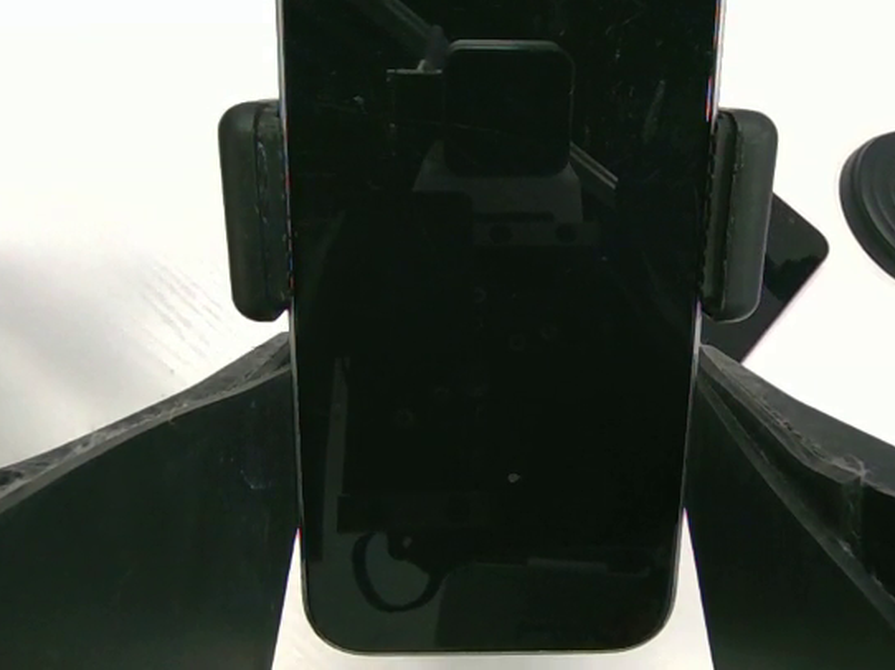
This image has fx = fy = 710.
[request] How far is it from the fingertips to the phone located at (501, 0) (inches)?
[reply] 3.0 inches
